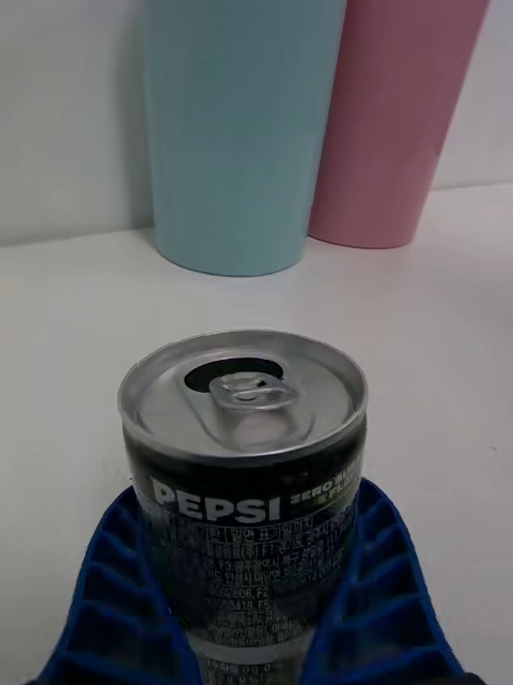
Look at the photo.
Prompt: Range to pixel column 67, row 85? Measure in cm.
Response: 35.9 cm

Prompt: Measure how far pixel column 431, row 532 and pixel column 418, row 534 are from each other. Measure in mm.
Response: 6 mm

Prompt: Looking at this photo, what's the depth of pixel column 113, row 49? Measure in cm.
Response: 36.3 cm

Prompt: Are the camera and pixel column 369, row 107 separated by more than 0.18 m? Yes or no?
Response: yes

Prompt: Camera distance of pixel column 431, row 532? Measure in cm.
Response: 17.6 cm

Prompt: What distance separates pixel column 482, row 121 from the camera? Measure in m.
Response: 0.659 m

